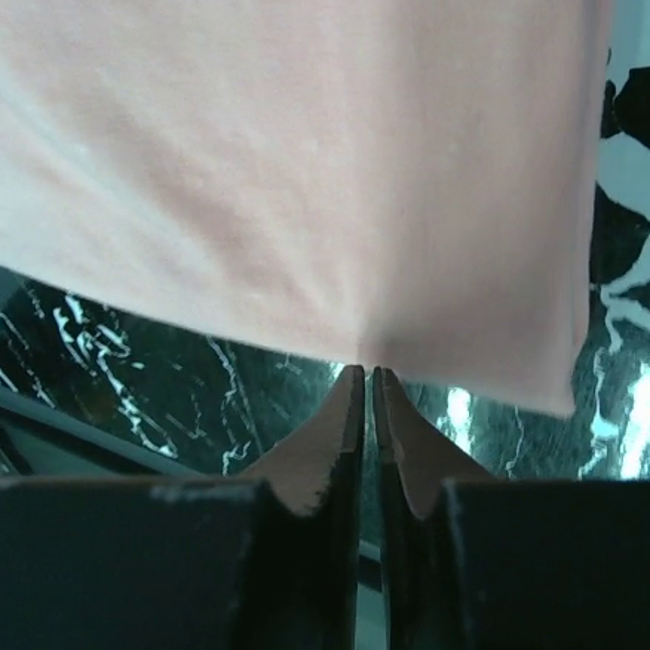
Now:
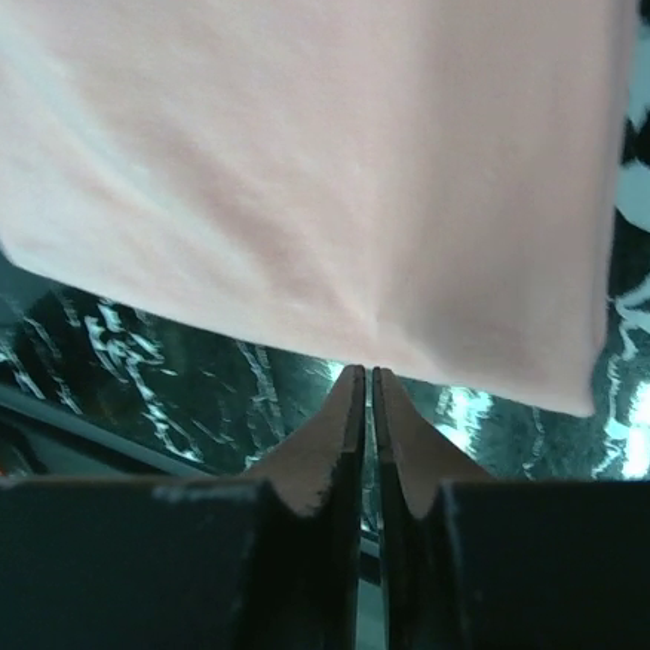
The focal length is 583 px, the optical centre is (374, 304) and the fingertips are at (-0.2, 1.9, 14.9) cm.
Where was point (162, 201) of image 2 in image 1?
[105, 181]
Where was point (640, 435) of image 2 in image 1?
[628, 433]
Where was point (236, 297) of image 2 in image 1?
[190, 286]
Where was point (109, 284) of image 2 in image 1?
[62, 273]
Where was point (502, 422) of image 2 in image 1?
[481, 420]
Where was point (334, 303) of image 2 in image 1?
[294, 293]
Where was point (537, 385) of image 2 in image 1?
[515, 382]
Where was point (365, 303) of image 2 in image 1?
[327, 293]
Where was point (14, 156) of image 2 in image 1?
out of view
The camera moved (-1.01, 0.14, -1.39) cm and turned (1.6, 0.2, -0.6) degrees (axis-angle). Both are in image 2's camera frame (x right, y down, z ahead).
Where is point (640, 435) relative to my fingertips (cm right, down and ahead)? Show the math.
Same point in image 1: (628, 433)
Lens distortion: small
Without the rotation = (628, 433) rotated by (-1.6, -0.2, 0.6) degrees = (626, 453)
Shift in y = 453 − 435 = 18 px
Pixels from centre = 453 − 304 = 149 px
Depth = (focal length × move down − pixels from centre × move ahead) / shift = (583 × 0.14 − 149 × (-1.39)) / 18 = (81.62 − (-207.11)) / 18 = 288.73 / 18 = 16.0 cm
Right of the camera = (x − centre x) × depth / focal length = (640 − 374) × 16.0 / 583 = 7.3 cm
Down from the camera = (y − centre y) × depth / focal length = (435 − 304) × 16.0 / 583 = 3.6 cm
Offset = (right, down, depth) − fingertips = (7.3, 3.6, 16.0) − (-0.2, 1.9, 14.9) = (7.5, 1.7, 1.1) cm
Between the fingers? no
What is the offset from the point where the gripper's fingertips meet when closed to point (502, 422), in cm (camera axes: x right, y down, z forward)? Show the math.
Same point in image 1: (481, 420)
Lens distortion: small
Without the rotation = (481, 420) rotated by (-1.6, -0.2, 0.6) degrees = (478, 438)
Shift in x = 478 − 502 = -24 px
Pixels from centre = 478 − 374 = 104 px
Depth = (focal length × move right − pixels from centre × move ahead) / shift = (583 × (-1.01) − 104 × (-1.39)) / (-24) = (-588.83 − (-144.56)) / (-24) = -444.27 / (-24) = 18.5 cm
Right of the camera = (x − centre x) × depth / focal length = (502 − 374) × 18.5 / 583 = 4.1 cm
Down from the camera = (y − centre y) × depth / focal length = (422 − 304) × 18.5 / 583 = 3.7 cm
Offset = (right, down, depth) − fingertips = (4.1, 3.7, 18.5) − (-0.2, 1.9, 14.9) = (4.3, 1.8, 3.6) cm
Between the fingers? no
